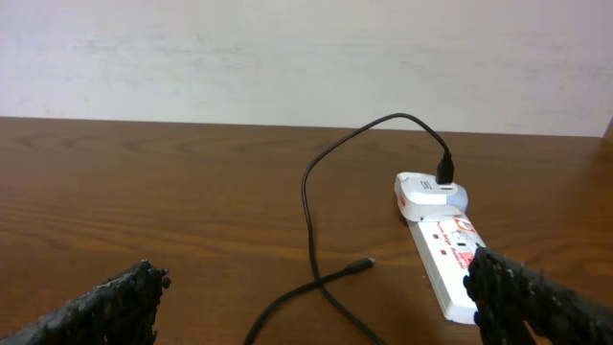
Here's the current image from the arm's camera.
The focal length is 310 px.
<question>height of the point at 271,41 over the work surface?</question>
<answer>approx. 0.153 metres</answer>
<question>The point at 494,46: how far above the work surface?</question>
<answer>approx. 0.154 metres</answer>
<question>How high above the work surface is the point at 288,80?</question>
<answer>approx. 0.087 metres</answer>
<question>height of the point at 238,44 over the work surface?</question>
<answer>approx. 0.148 metres</answer>
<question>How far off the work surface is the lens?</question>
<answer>approx. 0.242 metres</answer>
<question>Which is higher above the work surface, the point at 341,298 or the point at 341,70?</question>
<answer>the point at 341,70</answer>
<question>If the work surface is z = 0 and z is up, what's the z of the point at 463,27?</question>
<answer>approx. 0.183 metres</answer>
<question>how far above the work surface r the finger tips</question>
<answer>approx. 0.163 metres</answer>
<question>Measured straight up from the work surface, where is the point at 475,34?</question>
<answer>approx. 0.172 metres</answer>
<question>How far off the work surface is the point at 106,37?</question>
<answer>approx. 0.155 metres</answer>
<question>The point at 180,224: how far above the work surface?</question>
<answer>approx. 0.000 metres</answer>
